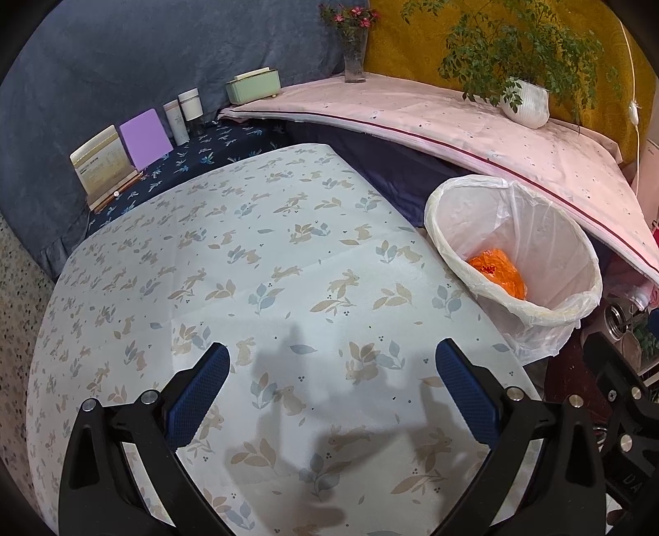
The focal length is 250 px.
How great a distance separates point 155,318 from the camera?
219 mm

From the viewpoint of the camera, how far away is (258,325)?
20.5 cm

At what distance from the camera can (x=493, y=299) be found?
17.6 cm

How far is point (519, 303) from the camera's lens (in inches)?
6.55

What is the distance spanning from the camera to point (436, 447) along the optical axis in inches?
4.91

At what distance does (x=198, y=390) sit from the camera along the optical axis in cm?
7.7

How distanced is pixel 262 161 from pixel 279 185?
0.117 metres

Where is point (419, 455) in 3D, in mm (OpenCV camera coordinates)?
(58, 121, 123)

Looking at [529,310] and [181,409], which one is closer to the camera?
[181,409]

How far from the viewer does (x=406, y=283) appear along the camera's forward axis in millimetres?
214

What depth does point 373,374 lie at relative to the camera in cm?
16.8

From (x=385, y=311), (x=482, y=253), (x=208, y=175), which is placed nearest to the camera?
(x=385, y=311)

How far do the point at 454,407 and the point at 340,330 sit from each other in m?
0.107

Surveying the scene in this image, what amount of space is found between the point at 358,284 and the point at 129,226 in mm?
438

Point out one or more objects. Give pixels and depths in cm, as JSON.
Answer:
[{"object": "worktop", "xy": [263, 268], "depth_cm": 24.7}, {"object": "orange wrappers", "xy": [500, 272], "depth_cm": 35.6}]

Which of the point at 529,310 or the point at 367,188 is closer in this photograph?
the point at 529,310

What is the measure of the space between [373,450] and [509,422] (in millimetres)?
112

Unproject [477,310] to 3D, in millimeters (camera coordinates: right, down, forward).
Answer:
(125, 36, 186)
